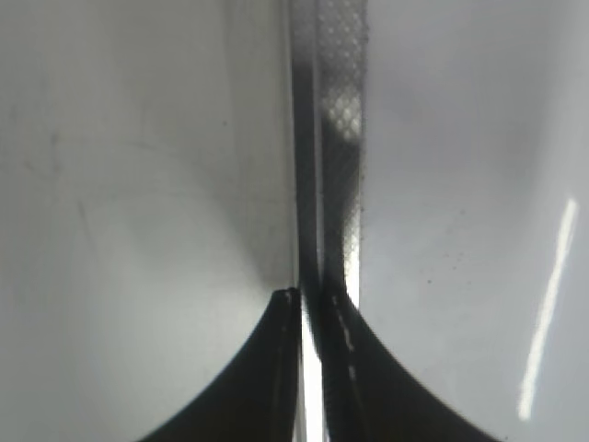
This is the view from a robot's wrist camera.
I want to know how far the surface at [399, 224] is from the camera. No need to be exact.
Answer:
~5 in.
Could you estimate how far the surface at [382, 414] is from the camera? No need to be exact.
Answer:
~3 in.
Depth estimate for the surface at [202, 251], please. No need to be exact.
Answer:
~5 in.
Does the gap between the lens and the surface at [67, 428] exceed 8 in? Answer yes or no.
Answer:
No.
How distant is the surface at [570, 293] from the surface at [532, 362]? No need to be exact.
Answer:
~1 in.
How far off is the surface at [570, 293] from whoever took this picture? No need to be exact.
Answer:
~5 in.
